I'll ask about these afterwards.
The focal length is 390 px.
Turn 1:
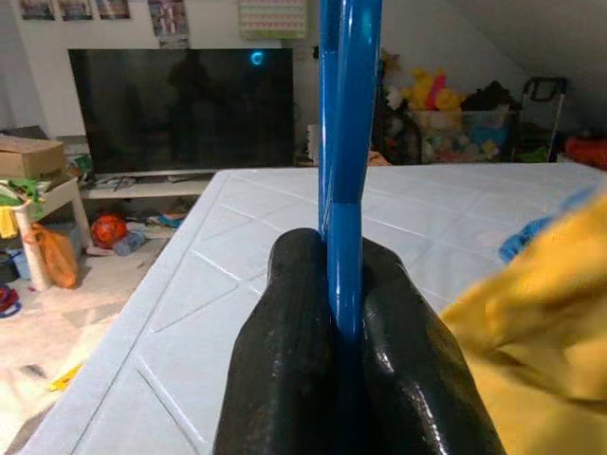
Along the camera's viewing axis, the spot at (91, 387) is 25 cm out.
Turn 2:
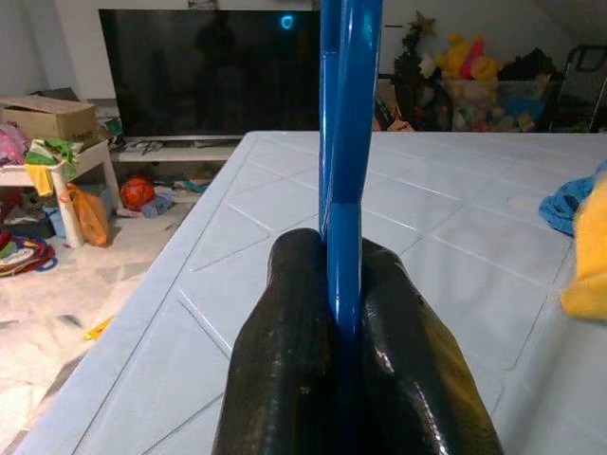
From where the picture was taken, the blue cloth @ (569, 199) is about 39 cm away.
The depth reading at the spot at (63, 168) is 168 cm.
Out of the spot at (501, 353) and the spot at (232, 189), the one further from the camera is the spot at (232, 189).
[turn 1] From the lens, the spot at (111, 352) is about 28 cm away.
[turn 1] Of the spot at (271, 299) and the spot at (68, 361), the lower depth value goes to the spot at (271, 299).
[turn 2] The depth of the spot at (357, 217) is 7 cm.
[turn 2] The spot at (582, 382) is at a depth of 22 cm.
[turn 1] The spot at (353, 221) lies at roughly 7 cm from the camera.
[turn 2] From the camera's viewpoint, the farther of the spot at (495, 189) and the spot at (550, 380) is the spot at (495, 189).
